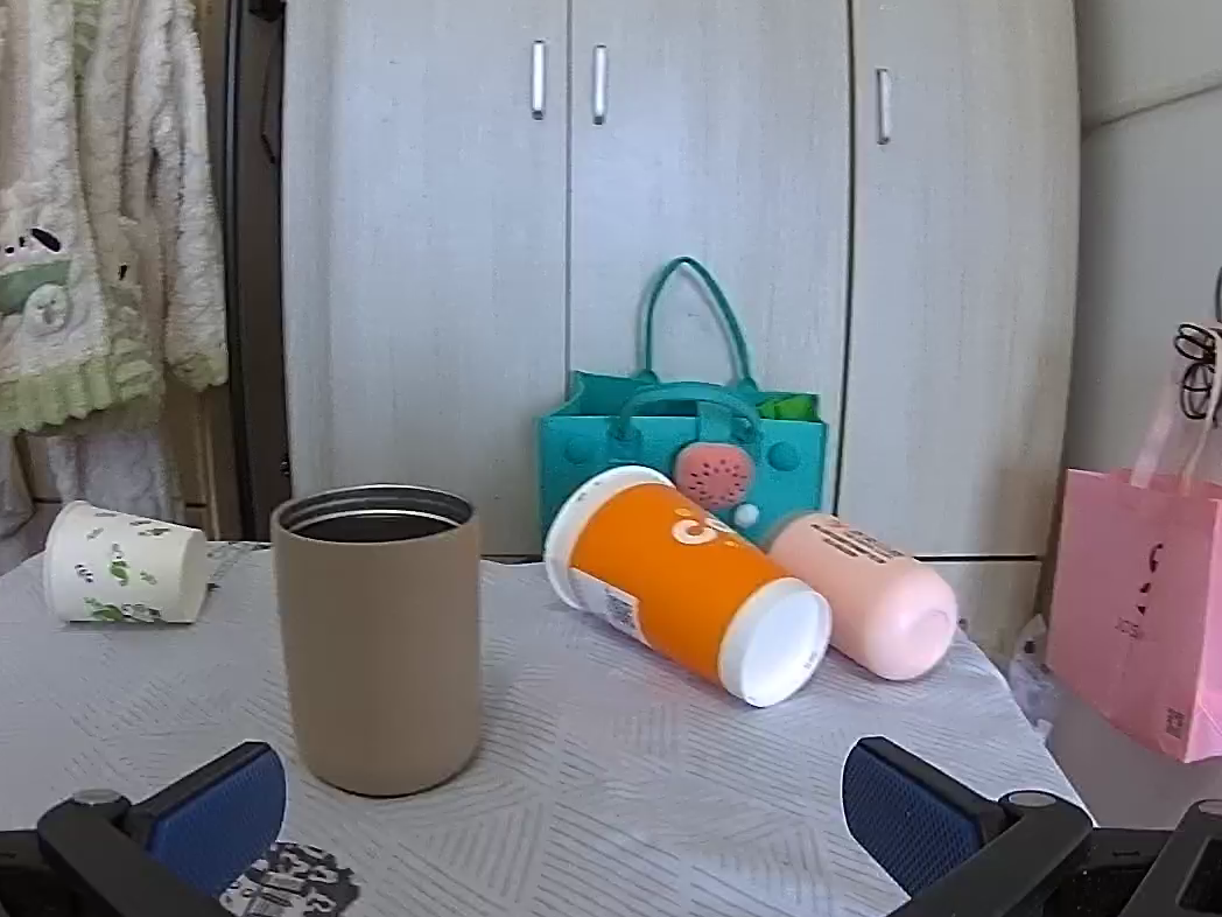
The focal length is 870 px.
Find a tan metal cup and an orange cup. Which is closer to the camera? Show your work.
Tan metal cup: at (378, 567), depth ≈ 27.6 cm
Orange cup: at (631, 552), depth ≈ 41.8 cm
Comparison: 27.6 < 41.8
Closer: tan metal cup
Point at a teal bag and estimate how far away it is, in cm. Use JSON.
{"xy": [735, 441], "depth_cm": 85.7}
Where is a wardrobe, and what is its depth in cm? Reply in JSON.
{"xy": [624, 4], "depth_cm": 89.3}
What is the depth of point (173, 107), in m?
0.845
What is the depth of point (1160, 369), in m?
0.853
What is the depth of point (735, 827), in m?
0.299
